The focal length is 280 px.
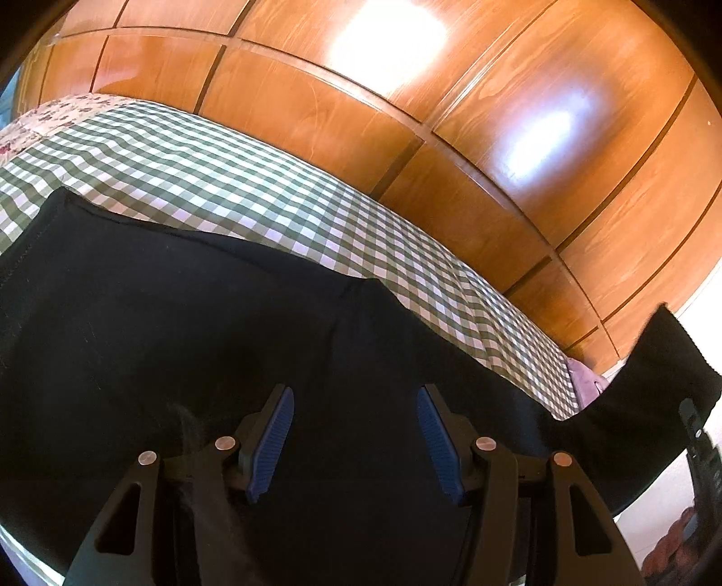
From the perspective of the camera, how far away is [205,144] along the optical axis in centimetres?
28.4

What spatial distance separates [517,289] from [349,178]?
0.456m

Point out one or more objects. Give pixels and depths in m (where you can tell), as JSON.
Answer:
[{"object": "green-and-white checked bed", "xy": [253, 180], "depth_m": 0.284}, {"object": "wooden wardrobe wall", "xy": [451, 135], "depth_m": 0.374}, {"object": "floral cloth", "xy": [50, 117]}]

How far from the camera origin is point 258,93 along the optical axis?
341mm

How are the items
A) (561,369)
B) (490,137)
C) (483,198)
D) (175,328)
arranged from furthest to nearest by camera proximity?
(561,369)
(483,198)
(490,137)
(175,328)

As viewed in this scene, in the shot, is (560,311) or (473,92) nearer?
(473,92)

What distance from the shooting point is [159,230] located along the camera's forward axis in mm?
160

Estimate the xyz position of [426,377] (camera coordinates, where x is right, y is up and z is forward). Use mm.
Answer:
(57, -51, 209)

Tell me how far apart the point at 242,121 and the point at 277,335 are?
43.7 centimetres

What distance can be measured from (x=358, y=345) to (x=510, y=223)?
458 mm

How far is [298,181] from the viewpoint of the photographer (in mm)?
336

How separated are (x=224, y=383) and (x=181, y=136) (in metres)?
0.358

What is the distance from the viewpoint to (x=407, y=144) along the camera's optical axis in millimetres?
398

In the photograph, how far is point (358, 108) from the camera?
0.361 m

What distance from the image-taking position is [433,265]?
1.286 ft

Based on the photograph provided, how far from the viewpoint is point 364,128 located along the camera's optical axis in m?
0.384

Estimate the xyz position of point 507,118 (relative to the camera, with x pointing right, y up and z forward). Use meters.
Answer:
(0.261, 0.330, 0.328)

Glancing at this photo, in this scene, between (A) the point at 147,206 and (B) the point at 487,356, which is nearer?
(A) the point at 147,206
